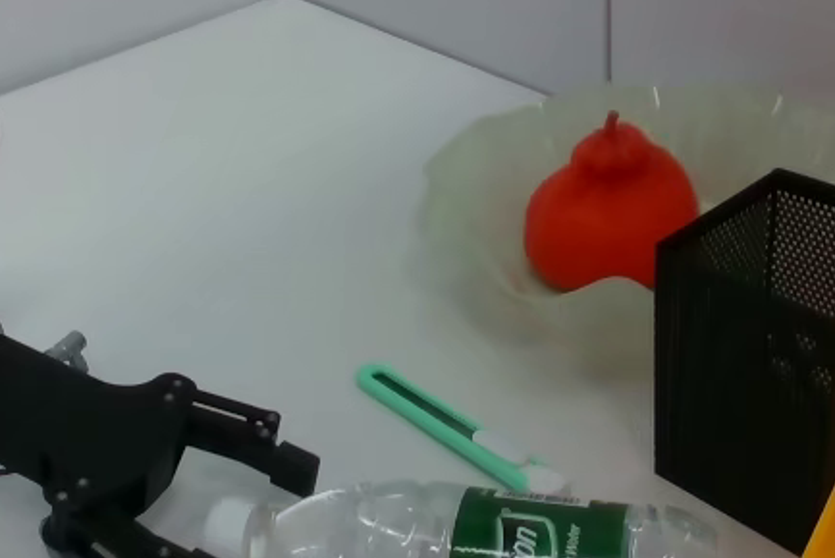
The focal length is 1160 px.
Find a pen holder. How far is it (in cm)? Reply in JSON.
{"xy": [803, 282], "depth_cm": 45.5}
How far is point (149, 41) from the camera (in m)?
0.998
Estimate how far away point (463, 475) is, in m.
0.495
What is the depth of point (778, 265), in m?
0.460
